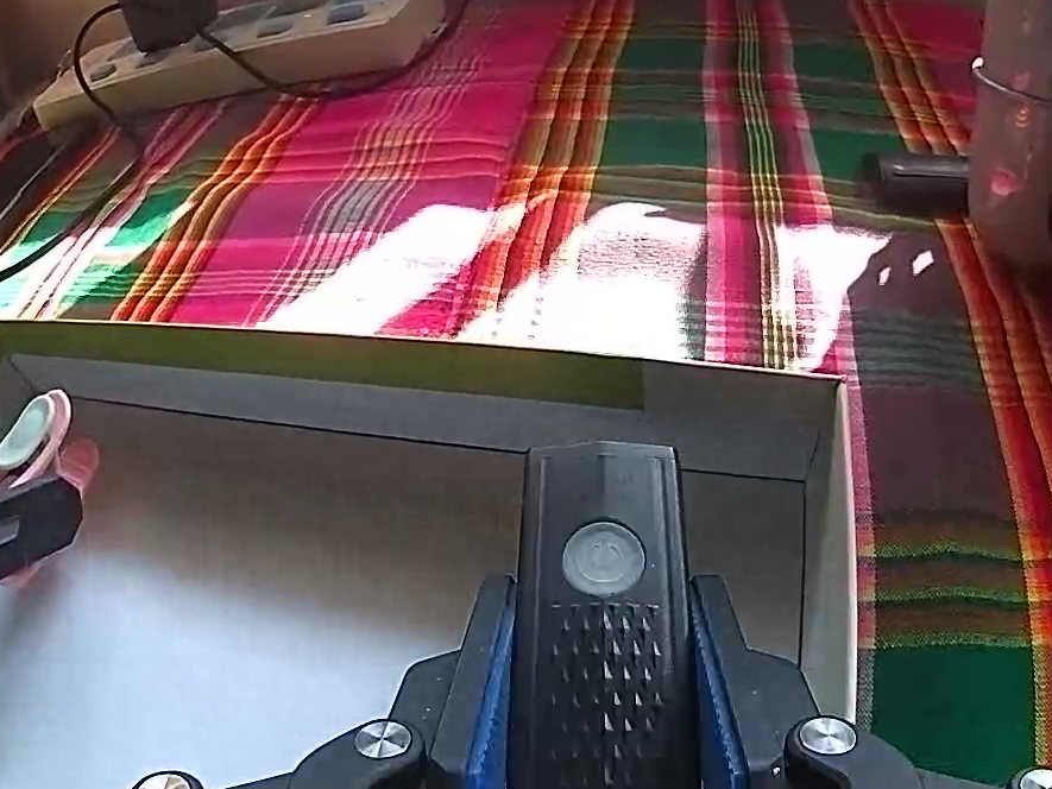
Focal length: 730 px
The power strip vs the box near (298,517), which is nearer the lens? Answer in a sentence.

The box is nearer.

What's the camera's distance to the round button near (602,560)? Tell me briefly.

Looks like 10.9 cm.

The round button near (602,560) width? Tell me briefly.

Close to 1.2 cm.

